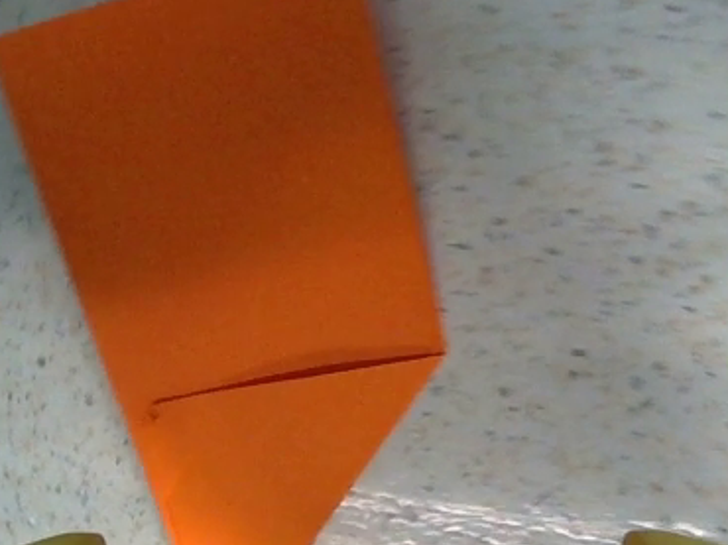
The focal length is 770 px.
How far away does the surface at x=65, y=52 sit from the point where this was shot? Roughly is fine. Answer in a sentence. The surface at x=65, y=52 has a depth from the camera of 7 inches.
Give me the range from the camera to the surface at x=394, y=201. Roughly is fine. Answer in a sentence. The range from the camera to the surface at x=394, y=201 is 8 inches.
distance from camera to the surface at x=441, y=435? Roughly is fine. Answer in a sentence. Looking through the camera, the surface at x=441, y=435 is about 8 inches away.
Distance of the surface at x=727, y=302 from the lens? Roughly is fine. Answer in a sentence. The distance from the camera to the surface at x=727, y=302 is 7 inches.
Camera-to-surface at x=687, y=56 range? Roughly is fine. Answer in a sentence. The image puts the surface at x=687, y=56 at a depth of 6 inches.
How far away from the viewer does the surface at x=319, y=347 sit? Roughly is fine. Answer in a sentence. By my estimate, the surface at x=319, y=347 is 8 inches from the camera.
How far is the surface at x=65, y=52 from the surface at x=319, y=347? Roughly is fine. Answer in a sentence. The real-world distance between the surface at x=65, y=52 and the surface at x=319, y=347 is approximately 4 inches.
